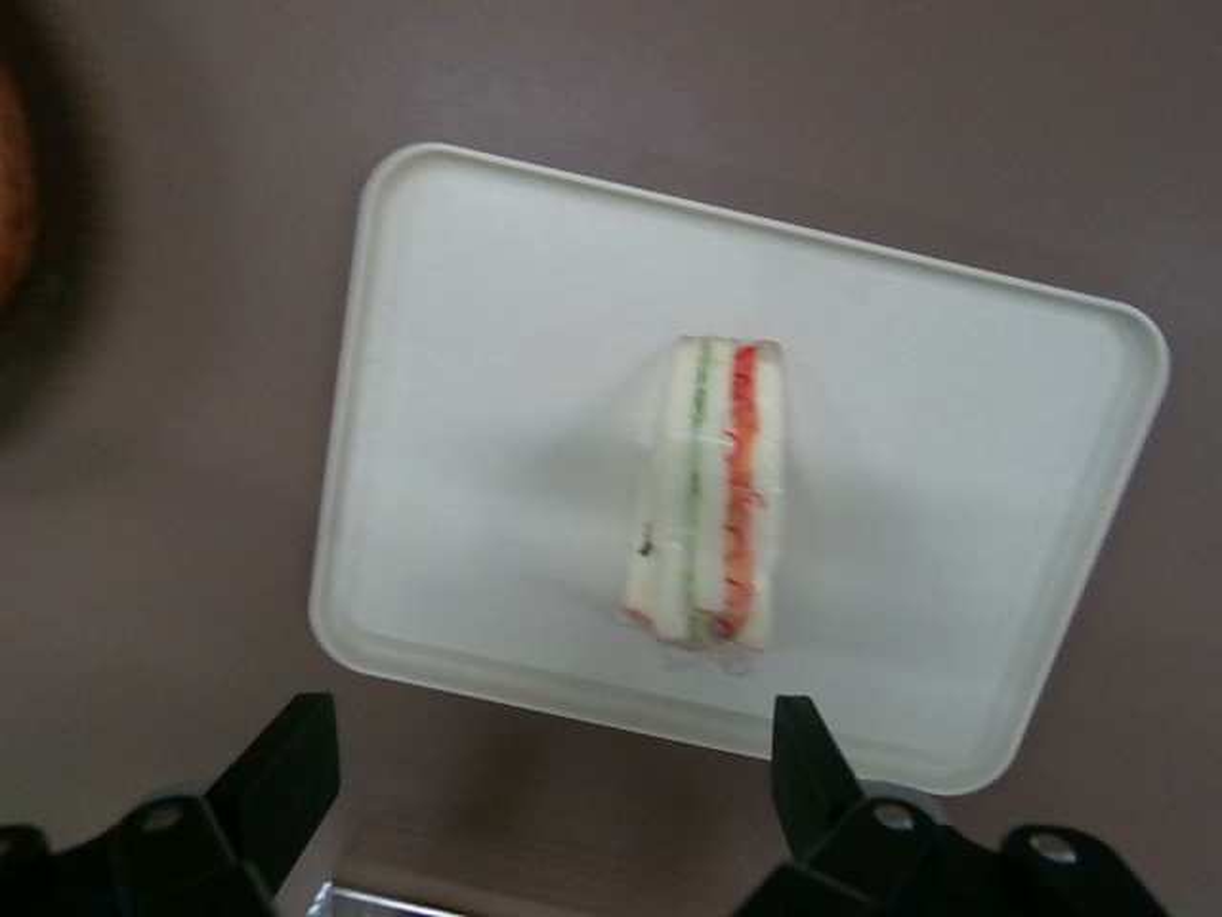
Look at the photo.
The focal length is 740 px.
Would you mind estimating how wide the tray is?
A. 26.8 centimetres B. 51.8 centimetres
A. 26.8 centimetres
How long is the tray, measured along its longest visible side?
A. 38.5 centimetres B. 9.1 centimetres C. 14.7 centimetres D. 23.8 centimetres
A. 38.5 centimetres
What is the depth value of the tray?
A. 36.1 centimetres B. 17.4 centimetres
A. 36.1 centimetres
